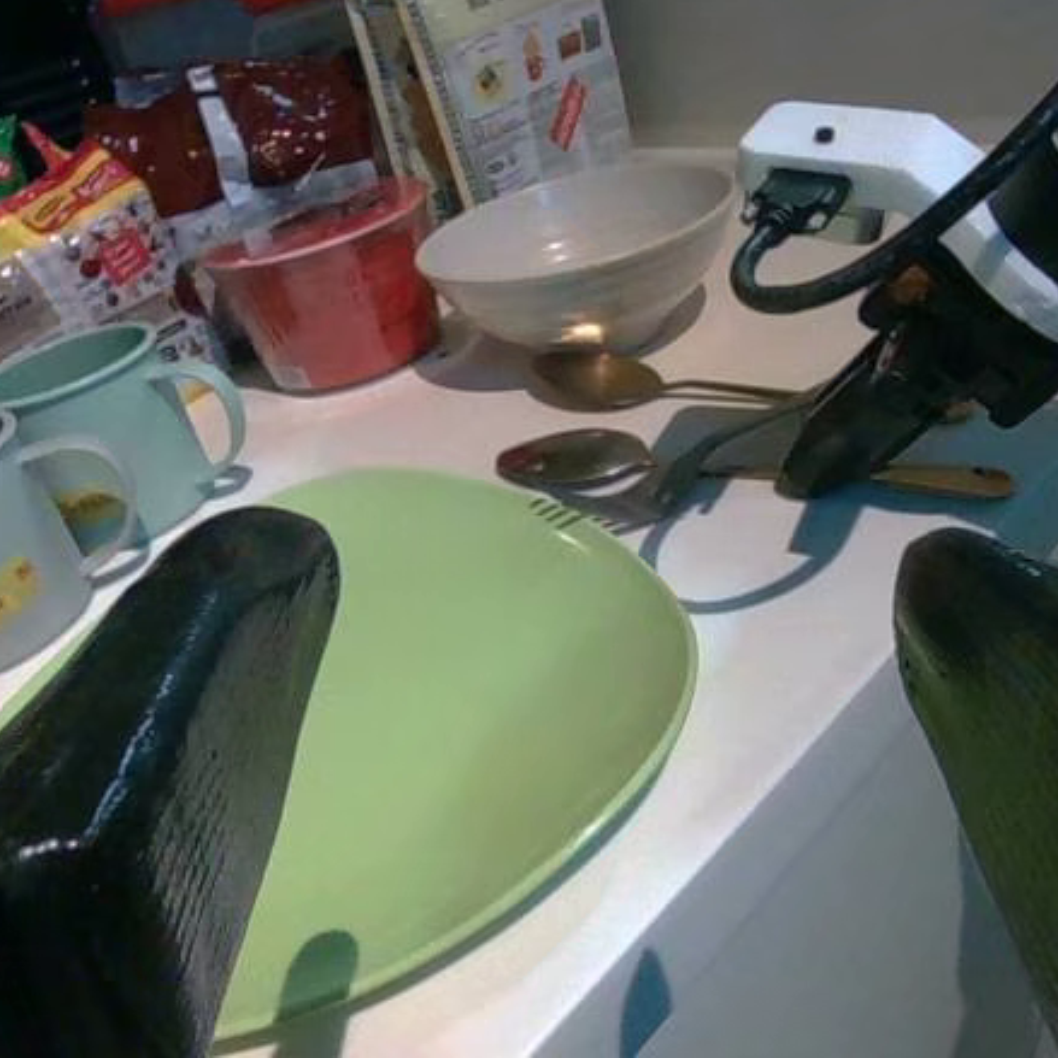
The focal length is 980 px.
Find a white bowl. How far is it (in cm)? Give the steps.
Location: (601, 220)
Endpoints: (418, 256), (714, 256)
Span in pixels = 714 - 418 = 296 px
True span ≈ 14.5 cm
Distance = focal length × true span / span in pixels = 980 × 14.5 / 296 = 48.0 cm
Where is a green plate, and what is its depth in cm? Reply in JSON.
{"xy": [504, 690], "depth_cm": 29.3}
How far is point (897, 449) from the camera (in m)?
0.315
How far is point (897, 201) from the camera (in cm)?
26.0
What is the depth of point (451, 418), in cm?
46.3
